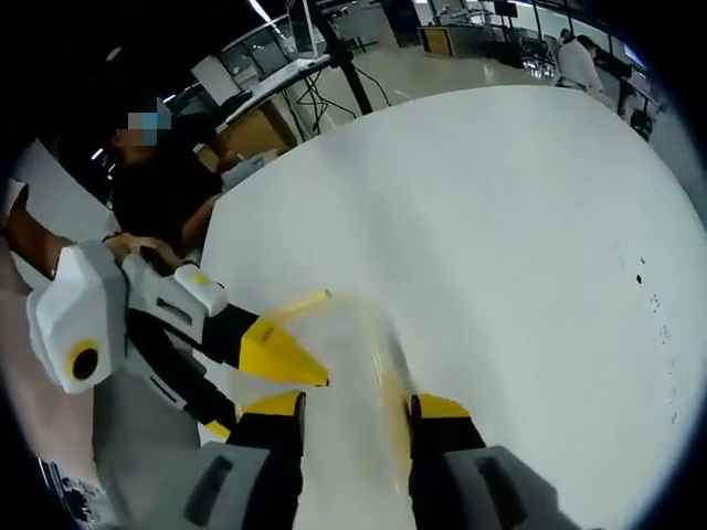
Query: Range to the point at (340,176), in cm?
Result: 31.1 cm
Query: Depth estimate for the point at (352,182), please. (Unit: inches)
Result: 11.6 in
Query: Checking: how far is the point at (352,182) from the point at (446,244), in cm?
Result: 15.8 cm
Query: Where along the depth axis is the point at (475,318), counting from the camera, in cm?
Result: 17.4 cm
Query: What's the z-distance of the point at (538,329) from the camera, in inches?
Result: 5.9 in
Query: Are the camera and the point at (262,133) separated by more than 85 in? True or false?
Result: false
